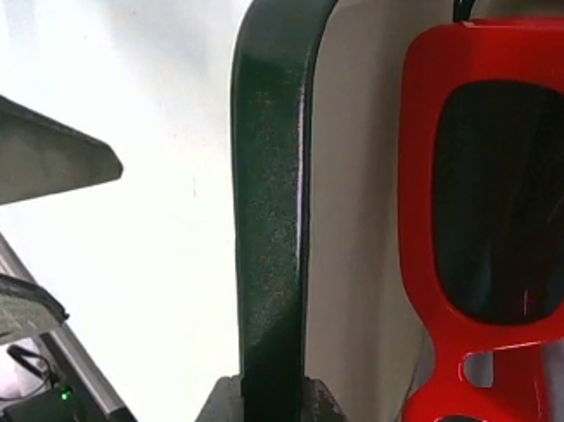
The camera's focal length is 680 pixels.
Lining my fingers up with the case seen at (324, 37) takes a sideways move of 0.7 cm to the right.
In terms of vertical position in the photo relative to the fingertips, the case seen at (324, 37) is further up.
